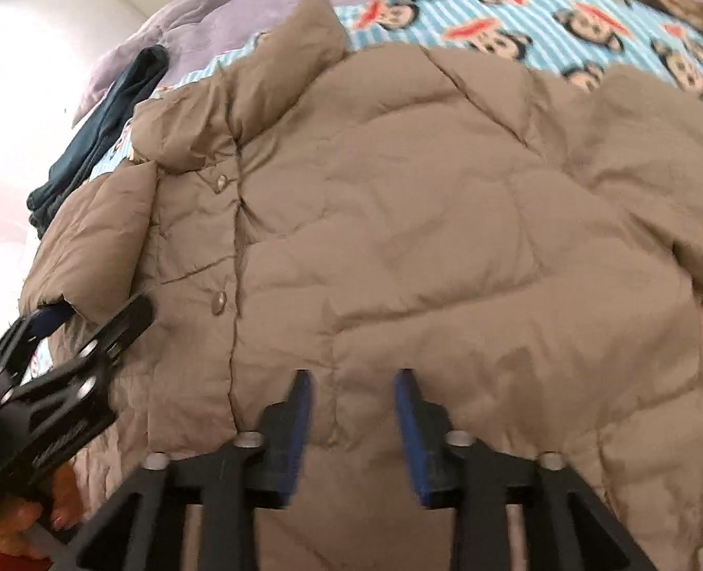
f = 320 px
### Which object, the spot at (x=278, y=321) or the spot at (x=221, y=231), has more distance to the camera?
The spot at (x=221, y=231).

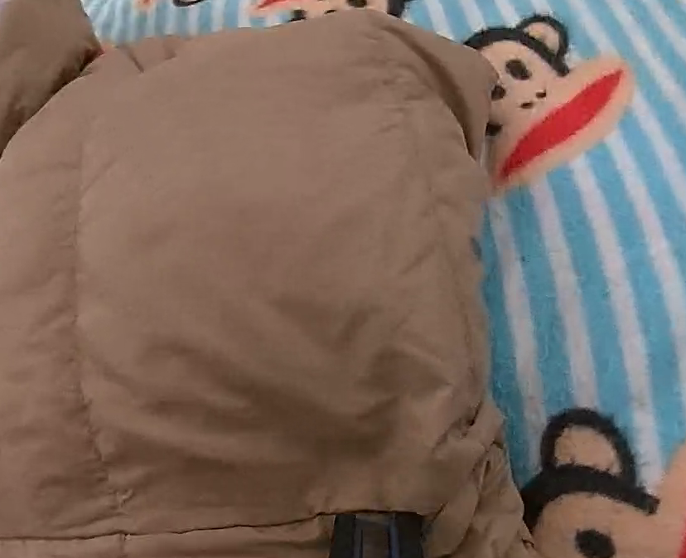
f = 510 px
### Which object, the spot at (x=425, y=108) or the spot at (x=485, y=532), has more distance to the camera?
The spot at (x=425, y=108).

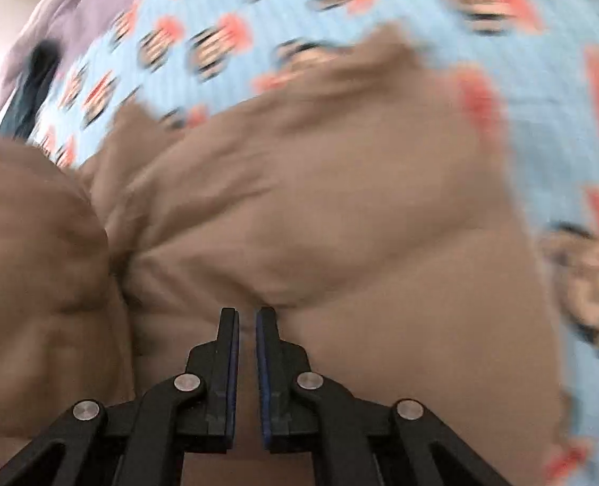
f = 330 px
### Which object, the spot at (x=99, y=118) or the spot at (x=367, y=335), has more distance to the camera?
The spot at (x=99, y=118).

